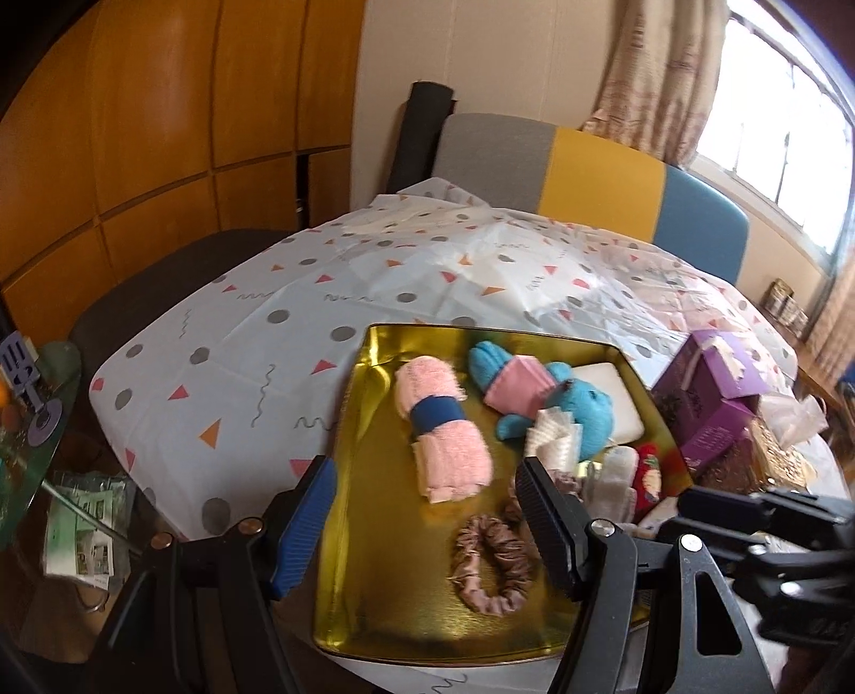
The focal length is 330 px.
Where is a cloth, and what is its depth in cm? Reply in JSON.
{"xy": [521, 388], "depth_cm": 27.9}
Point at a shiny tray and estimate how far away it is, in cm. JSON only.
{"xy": [387, 603], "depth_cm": 17.4}
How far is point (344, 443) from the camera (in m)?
0.230
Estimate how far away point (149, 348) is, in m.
0.338
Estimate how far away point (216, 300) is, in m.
0.438
